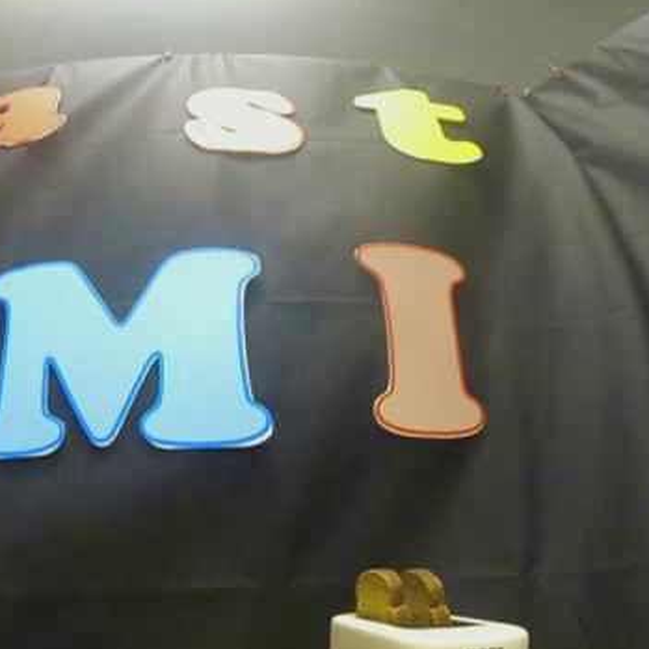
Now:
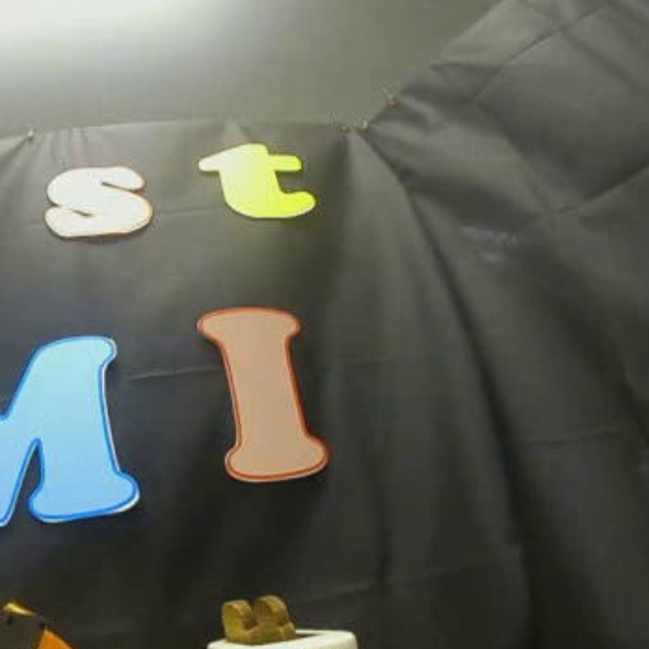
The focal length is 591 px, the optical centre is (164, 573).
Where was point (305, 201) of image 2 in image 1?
[471, 151]
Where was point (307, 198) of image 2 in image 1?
[473, 148]
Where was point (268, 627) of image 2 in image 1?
[418, 607]
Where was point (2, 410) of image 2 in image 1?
[119, 316]
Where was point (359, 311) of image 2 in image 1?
[526, 273]
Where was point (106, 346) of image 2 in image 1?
[248, 262]
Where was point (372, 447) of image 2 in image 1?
[533, 420]
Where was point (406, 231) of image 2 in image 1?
[578, 201]
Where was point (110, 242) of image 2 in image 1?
[256, 160]
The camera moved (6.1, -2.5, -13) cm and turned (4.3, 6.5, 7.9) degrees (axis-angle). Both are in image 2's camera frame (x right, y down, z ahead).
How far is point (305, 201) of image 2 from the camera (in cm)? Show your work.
Match in image 1: (471, 151)
Lens distortion: too large to triangulate
Estimated depth ≈ 92.0 cm
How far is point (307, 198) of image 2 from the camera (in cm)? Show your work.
Match in image 1: (473, 148)
Lens distortion: too large to triangulate
Estimated depth ≈ 92.3 cm
